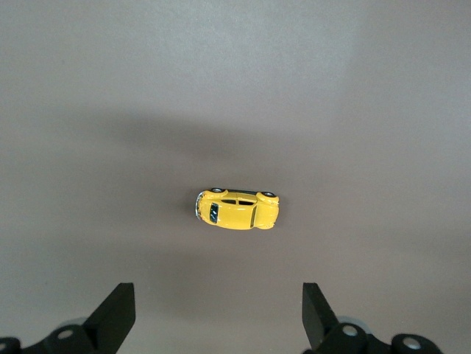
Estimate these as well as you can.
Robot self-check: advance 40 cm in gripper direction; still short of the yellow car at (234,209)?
no
